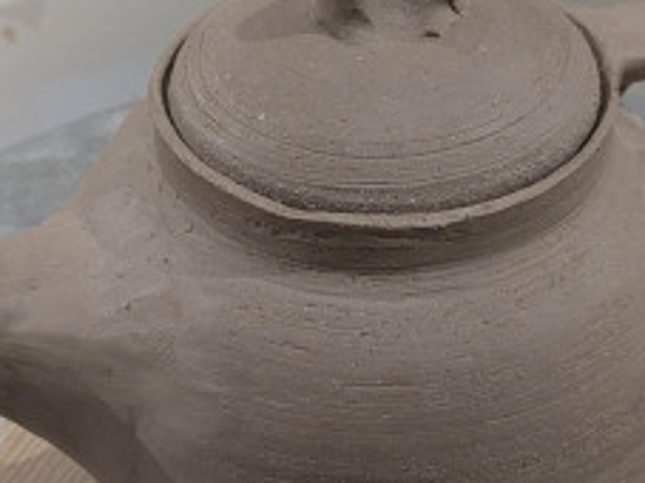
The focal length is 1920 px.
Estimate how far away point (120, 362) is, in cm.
46.1
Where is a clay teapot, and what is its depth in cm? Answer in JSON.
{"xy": [362, 279], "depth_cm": 45.1}
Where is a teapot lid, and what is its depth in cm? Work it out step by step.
Location: (385, 78)
Edges: (169, 83), (595, 72)
Span in the image = √((595 - 169)² + (83 - 72)²) = 426 px
True span ≈ 10.2 cm
Distance from the camera = focal length · true span / span in the image = 1920 · 10.2 / 426 = 46.0 cm
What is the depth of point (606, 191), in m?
0.470
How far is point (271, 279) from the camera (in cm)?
45.3
